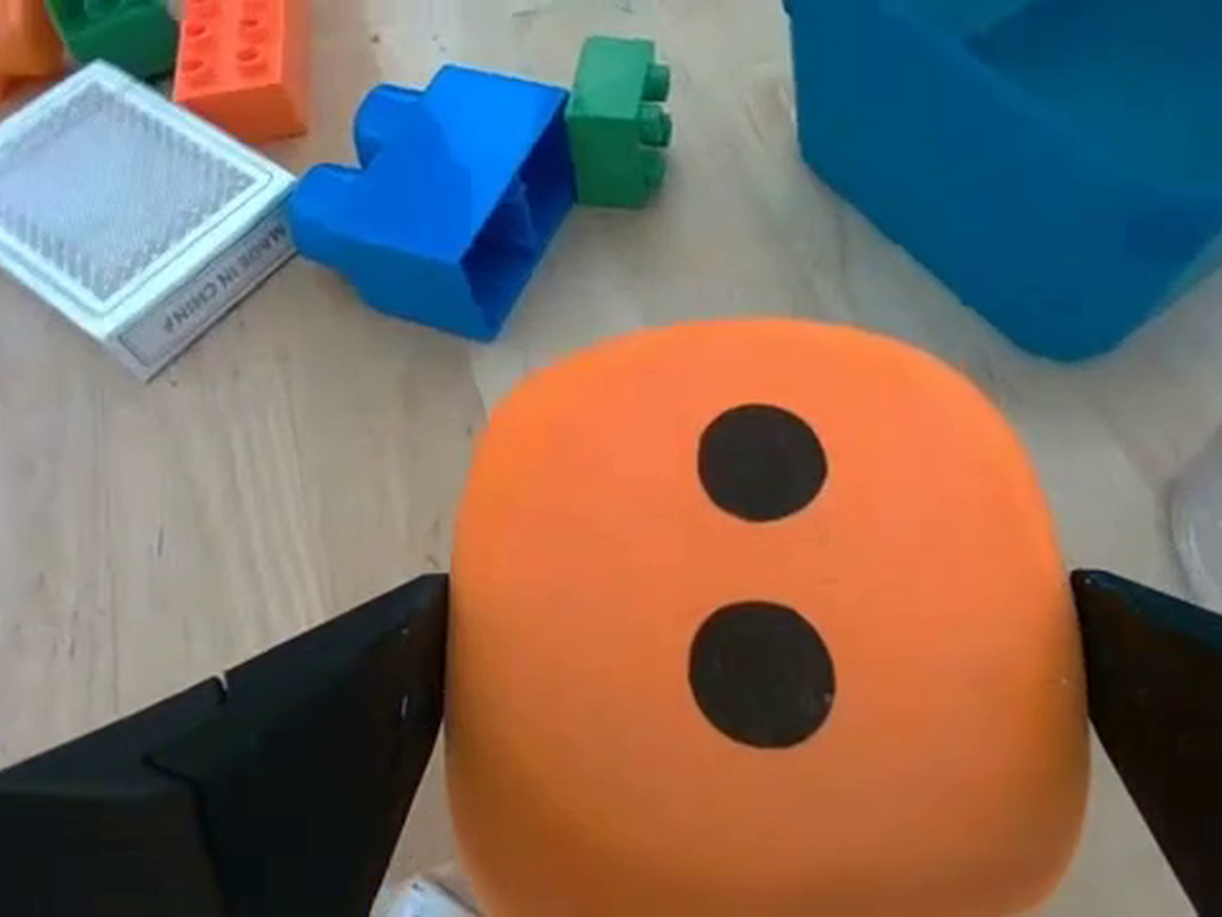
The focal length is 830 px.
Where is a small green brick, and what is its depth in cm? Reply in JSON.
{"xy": [619, 115], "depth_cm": 21.1}
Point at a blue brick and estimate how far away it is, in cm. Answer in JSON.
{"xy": [444, 189], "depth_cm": 20.1}
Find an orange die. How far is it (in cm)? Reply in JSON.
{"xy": [749, 666], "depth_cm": 9.0}
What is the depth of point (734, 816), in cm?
8.5
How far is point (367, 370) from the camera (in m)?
0.215
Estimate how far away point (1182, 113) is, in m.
0.249
